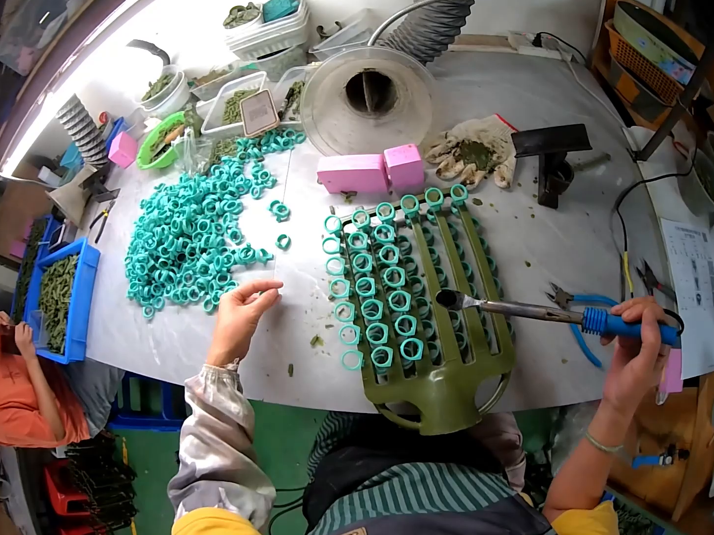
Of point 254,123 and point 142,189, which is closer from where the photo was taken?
point 254,123

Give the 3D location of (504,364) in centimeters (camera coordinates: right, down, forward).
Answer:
(19.0, 12.0, 34.0)

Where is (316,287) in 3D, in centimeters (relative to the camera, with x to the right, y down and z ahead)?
(-6.4, 3.2, 48.4)

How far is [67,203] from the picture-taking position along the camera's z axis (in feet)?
2.129

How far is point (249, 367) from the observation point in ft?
1.525

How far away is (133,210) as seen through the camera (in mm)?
705

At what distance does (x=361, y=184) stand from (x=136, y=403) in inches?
68.96

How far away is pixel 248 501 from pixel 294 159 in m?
0.606

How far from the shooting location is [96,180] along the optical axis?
70.9cm

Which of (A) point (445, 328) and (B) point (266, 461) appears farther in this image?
(B) point (266, 461)

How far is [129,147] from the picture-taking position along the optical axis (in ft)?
2.570

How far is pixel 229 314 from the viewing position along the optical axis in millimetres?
387

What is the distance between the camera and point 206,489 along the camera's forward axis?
247mm

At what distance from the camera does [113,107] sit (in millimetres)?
824

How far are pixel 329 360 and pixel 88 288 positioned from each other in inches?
30.65

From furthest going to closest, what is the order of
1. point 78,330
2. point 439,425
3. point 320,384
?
1. point 78,330
2. point 320,384
3. point 439,425

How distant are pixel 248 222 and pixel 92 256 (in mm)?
587

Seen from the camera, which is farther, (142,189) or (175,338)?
(142,189)

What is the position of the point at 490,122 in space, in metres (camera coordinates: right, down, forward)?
(0.261, -0.282, 0.497)

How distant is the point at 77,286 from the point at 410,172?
897 millimetres

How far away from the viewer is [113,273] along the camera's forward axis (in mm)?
639

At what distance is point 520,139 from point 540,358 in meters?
0.347

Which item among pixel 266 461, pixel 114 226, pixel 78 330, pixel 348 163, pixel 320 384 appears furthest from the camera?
pixel 266 461
